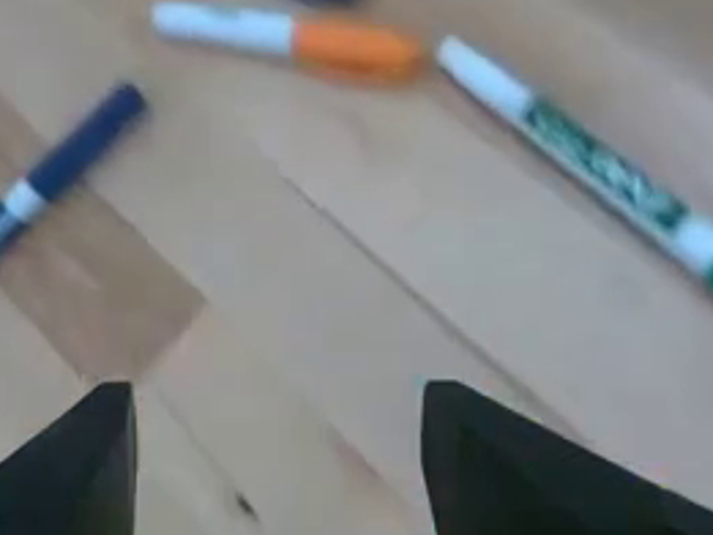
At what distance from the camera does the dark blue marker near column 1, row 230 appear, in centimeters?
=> 27.6
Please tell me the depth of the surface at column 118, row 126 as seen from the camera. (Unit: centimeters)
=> 27.7
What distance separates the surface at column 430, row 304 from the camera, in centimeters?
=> 25.2
